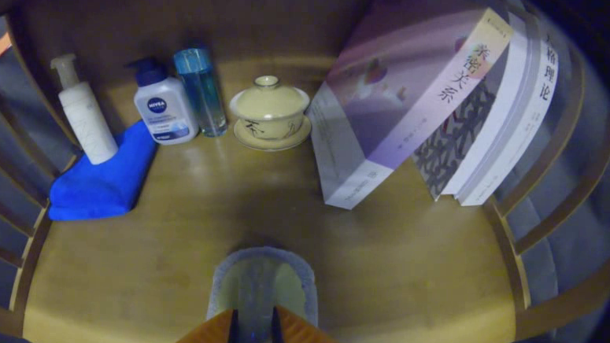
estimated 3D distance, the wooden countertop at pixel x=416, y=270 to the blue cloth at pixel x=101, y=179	34.2 centimeters.
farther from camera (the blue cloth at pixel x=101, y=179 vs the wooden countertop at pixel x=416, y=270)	The blue cloth.
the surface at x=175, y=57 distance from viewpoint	20.7 centimeters.
